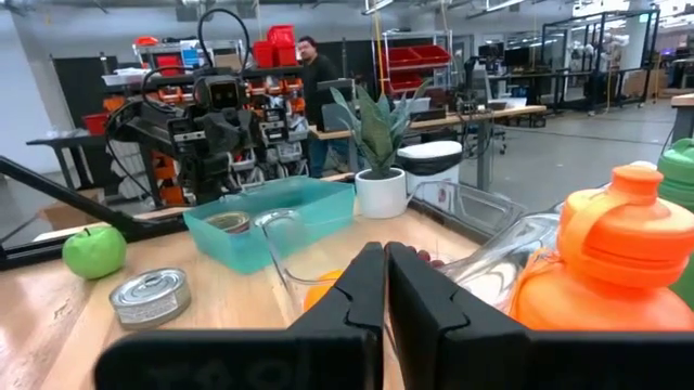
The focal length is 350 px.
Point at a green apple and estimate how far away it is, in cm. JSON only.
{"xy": [94, 248], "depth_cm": 51.3}
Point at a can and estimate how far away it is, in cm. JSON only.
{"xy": [150, 298], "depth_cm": 40.2}
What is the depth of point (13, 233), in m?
2.715
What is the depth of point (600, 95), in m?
5.300
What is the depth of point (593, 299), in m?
0.161
